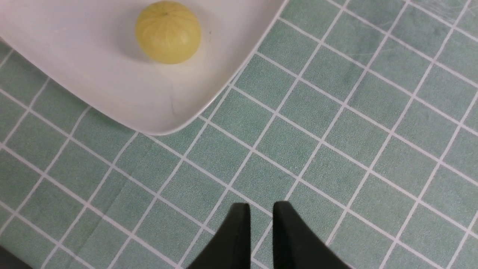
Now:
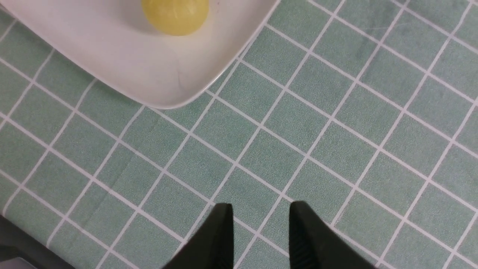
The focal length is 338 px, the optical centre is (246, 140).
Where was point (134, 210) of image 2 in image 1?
[128, 236]
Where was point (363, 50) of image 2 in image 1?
[350, 76]
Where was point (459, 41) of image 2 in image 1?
[441, 66]
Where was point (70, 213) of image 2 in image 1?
[64, 240]
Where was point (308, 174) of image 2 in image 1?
[300, 197]
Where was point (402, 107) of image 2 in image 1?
[390, 130]
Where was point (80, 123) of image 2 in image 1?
[75, 149]
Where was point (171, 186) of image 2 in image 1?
[164, 211]
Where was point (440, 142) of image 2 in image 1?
[428, 163]
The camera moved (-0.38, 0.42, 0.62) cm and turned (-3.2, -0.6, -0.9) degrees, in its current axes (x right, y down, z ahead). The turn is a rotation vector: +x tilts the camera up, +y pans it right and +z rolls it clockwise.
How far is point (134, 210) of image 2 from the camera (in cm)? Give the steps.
Same point in image 1: (128, 236)
Lens distortion: small
Without the rotation = (128, 236) rotated by (3.2, 0.6, 0.9) degrees = (132, 214)
Shift in y = 214 - 210 = 4 px, too small to triangulate
Depth ≈ 30.0 cm
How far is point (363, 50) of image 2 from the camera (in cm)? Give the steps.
Same point in image 1: (350, 76)
Lens distortion: small
Without the rotation = (350, 76) rotated by (3.2, 0.6, 0.9) degrees = (356, 58)
Shift in y = 58 - 50 = 8 px, too small to triangulate
Depth ≈ 31.1 cm
